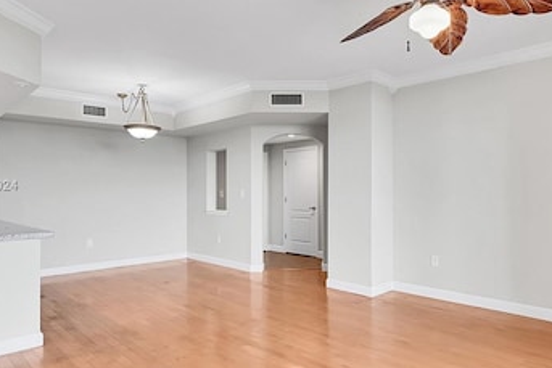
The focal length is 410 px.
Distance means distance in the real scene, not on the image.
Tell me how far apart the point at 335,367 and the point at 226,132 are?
15.6 feet

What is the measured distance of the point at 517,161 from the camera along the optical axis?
12.7 ft

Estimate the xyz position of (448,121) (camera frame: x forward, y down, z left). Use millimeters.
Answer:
(4450, -706, -1955)

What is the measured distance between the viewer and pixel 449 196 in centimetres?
441

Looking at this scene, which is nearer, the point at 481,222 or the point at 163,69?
the point at 481,222

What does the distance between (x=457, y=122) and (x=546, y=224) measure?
4.57 ft

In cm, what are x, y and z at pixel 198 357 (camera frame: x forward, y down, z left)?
(324, 132, 56)

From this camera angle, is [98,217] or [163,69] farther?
[98,217]

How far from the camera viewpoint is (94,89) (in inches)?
230

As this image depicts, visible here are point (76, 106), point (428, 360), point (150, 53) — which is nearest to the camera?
point (428, 360)

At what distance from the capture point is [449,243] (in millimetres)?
4413

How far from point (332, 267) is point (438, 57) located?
2.79m

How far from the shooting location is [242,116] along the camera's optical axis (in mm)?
5671

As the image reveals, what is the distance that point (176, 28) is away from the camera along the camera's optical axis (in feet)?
11.9

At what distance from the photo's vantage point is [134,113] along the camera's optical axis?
6.56 metres

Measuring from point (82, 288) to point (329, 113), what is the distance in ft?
12.7

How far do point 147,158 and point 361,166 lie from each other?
416 centimetres

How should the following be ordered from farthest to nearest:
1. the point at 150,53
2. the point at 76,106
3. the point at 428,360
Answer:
the point at 76,106, the point at 150,53, the point at 428,360

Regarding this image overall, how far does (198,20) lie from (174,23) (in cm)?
22

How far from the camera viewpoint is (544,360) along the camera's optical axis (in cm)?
283

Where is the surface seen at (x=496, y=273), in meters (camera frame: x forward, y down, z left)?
(4.01, 0.93, -2.29)

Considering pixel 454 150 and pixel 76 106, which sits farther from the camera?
pixel 76 106

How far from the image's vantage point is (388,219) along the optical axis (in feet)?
16.3
